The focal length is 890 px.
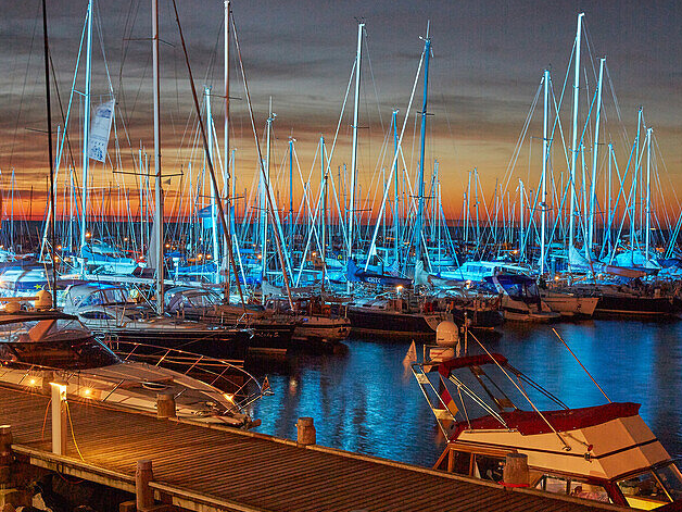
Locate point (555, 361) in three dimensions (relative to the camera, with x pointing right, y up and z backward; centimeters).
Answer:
(1009, -496, -4132)

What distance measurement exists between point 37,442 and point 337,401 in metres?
16.5

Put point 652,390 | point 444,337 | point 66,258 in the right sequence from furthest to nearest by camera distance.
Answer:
point 66,258 > point 652,390 > point 444,337

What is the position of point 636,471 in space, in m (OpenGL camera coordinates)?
(4.45, -3.24, -13.18)

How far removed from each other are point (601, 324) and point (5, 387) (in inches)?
1660

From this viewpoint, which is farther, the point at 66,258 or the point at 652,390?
the point at 66,258

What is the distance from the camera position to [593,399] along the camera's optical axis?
32702 mm

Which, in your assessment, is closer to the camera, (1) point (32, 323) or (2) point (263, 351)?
(1) point (32, 323)

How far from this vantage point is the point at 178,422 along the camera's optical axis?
17.1m

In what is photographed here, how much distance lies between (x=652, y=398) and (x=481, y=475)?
2014 cm

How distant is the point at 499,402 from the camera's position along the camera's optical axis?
50.5 feet

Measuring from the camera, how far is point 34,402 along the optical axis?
1930cm

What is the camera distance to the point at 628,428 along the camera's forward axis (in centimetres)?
1386

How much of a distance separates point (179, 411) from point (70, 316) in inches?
261

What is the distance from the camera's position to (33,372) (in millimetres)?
21339

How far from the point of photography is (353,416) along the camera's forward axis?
28.9 m

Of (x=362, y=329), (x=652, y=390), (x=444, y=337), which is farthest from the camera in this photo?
(x=362, y=329)

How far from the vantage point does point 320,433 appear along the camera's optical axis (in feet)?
87.8

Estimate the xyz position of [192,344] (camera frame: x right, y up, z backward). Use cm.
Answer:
(-566, -337, -3496)

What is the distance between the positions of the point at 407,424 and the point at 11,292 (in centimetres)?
2323

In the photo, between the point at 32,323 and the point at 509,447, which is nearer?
the point at 509,447

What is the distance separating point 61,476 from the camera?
17.3 meters

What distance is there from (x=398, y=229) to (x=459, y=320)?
12.6 meters
